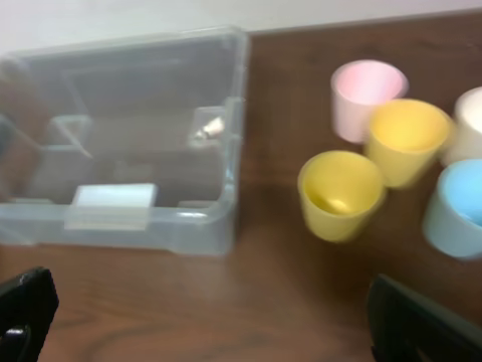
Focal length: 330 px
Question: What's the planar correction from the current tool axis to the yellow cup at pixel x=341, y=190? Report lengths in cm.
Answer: Right 14.8 cm, down 8.9 cm

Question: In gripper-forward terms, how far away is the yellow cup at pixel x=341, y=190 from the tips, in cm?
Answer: About 25.1 cm

